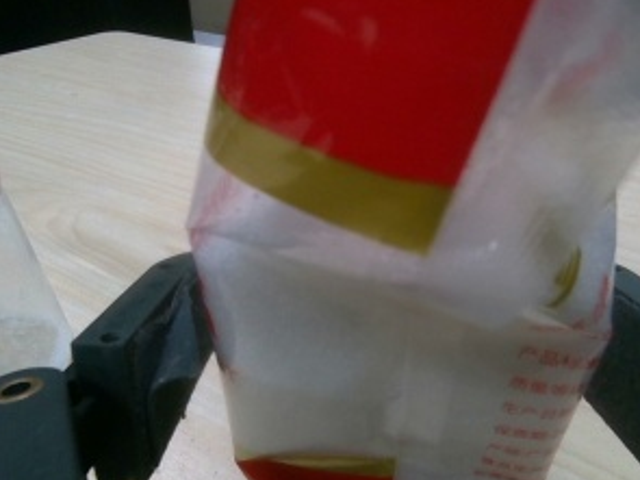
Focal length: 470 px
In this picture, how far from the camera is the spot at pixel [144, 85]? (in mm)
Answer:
About 467 mm.
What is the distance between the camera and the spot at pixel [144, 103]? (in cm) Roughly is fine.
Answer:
I'd say 43 cm.
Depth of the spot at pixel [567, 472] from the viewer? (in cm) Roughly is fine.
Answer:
15 cm from the camera.
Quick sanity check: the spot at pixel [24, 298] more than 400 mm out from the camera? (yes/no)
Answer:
no
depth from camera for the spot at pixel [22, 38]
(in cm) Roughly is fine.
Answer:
89 cm from the camera.
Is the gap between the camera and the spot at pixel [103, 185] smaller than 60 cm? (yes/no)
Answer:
yes
